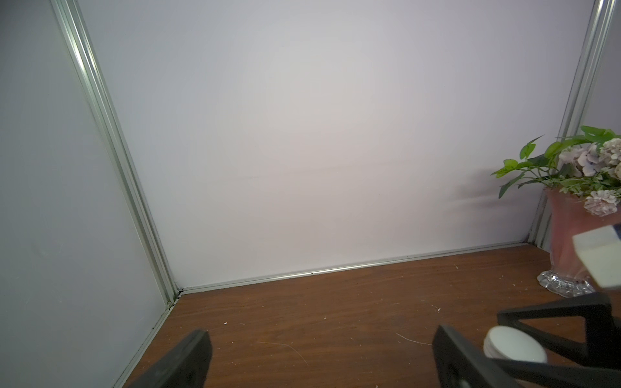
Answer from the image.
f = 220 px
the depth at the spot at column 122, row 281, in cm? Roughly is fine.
Looks like 48 cm.
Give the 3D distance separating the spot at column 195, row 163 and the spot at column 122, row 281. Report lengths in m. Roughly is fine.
Around 0.29 m, point to point.
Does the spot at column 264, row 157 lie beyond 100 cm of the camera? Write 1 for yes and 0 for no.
0
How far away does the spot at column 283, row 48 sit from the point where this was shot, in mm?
Depth: 489 mm.
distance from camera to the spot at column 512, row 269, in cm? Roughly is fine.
Depth: 59 cm.
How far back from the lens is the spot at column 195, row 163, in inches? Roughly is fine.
I'd estimate 22 in.
